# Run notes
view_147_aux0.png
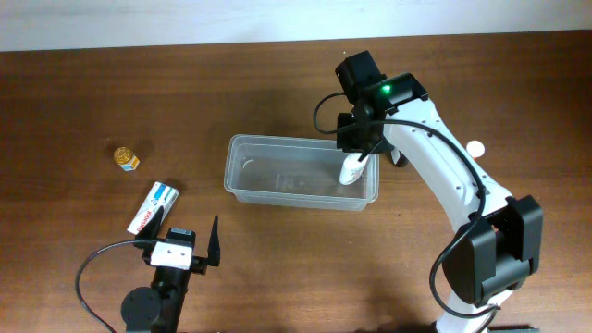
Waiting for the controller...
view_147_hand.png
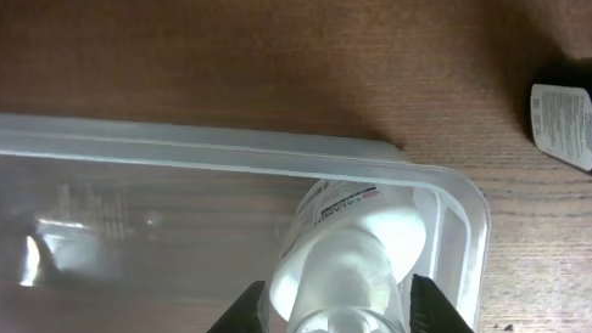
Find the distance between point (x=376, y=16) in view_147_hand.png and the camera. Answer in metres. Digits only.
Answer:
0.204
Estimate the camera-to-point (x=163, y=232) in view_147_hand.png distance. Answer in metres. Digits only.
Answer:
0.252
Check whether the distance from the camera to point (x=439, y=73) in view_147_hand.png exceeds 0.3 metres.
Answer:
No.
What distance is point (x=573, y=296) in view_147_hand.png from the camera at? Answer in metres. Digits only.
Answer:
0.232
